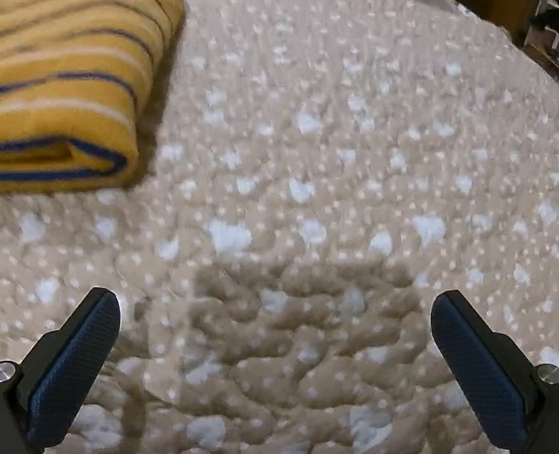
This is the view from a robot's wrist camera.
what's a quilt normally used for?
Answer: covering a bed and keeping warm
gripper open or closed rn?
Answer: The gripper is open, with its two fingers wide apart.
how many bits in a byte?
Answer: eight bits
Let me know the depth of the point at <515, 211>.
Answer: Close to 196 mm.
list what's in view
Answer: A folded yellow striped cloth on a beige quilt with pale spots, plus two gripper fingers at the bottom edges.
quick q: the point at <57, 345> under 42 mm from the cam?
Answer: No.
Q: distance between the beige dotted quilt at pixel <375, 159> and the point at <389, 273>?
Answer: Approximately 78 mm.
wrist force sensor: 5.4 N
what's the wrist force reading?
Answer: The wrist force sensor reads 5.4 N.
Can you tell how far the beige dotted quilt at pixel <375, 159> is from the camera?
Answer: 214 mm.
